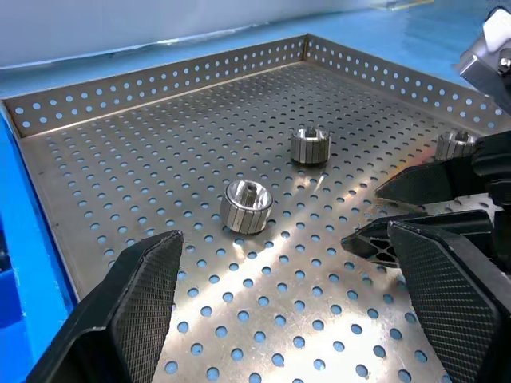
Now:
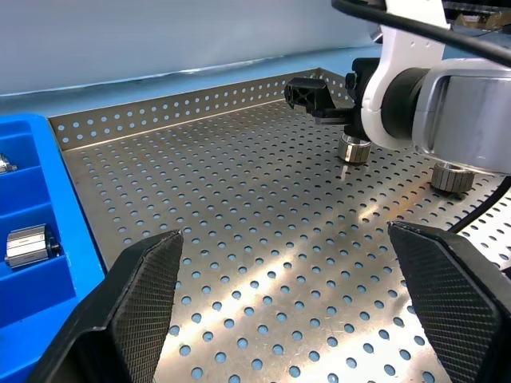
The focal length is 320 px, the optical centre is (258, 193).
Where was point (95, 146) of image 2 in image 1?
[62, 130]
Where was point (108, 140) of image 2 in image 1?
[77, 122]
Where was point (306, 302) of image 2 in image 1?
[308, 300]
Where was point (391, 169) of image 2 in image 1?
[391, 143]
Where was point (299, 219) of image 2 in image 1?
[294, 204]
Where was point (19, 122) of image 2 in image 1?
out of view
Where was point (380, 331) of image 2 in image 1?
[390, 330]
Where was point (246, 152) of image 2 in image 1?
[232, 130]
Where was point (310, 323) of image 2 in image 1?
[312, 325]
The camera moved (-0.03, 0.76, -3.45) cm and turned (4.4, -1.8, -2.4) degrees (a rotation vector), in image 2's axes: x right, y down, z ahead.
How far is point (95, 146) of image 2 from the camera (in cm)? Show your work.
Match in image 1: (62, 130)
Lens distortion: small
Corrected for the turn = (62, 130) rotated by (-4.4, 1.8, 2.4) degrees = (80, 148)
Disparity in x = 80 - 95 = -15 px
Pixels from centre = 80 - 258 = -178 px
Depth = (focal length · move right - pixels from centre · move ahead) / disparity = (320 · (-0.03) - (-178) · (-3.45)) / (-15) = (-9.6 - 614.1) / (-15) = -623.7 / (-15) = 41.6 cm
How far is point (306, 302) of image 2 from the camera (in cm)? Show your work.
Match in image 1: (308, 300)
Lens distortion: small
Corrected for the turn = (308, 300) rotated by (-4.4, 1.8, 2.4) degrees = (315, 331)
Disparity in y = 331 - 302 = 29 px
Pixels from centre = 331 - 193 = 138 px
Depth = (focal length · move down - pixels from centre · move ahead) / disparity = (320 · 0.76 - 138 · (-3.45)) / 29 = (243.2 - (-476.1)) / 29 = 719.3 / 29 = 24.8 cm
